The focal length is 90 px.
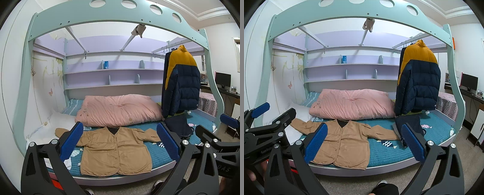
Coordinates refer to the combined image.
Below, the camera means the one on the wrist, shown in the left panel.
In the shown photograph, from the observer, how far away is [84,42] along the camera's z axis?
4.060 feet

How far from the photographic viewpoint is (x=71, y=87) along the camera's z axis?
4.484ft

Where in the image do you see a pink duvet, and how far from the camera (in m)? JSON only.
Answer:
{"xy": [118, 109], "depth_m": 0.978}

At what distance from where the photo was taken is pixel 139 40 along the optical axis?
1.388m

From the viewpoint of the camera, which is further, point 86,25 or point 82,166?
point 86,25

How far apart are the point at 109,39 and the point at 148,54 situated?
752 mm

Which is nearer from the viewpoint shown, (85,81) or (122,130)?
(122,130)

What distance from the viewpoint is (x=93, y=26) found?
3.885 feet

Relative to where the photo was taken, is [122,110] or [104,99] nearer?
[122,110]

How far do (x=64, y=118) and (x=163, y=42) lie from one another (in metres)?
2.073

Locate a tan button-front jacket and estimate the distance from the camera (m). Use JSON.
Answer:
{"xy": [115, 150], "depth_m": 0.602}

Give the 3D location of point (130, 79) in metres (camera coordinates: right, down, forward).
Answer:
(0.179, -0.278, 1.478)

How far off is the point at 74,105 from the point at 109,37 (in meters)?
1.243

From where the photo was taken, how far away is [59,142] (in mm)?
65

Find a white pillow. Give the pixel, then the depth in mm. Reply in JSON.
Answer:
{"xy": [60, 120], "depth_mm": 804}

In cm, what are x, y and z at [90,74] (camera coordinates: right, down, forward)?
(-47.2, -34.2, 136.3)

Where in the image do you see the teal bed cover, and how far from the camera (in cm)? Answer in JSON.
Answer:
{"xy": [159, 154], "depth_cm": 52.8}

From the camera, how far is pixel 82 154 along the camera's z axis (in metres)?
0.525

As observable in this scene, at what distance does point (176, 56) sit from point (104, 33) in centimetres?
116.8

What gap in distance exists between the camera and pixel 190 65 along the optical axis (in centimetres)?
78.8

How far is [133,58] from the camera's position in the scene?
1482 millimetres
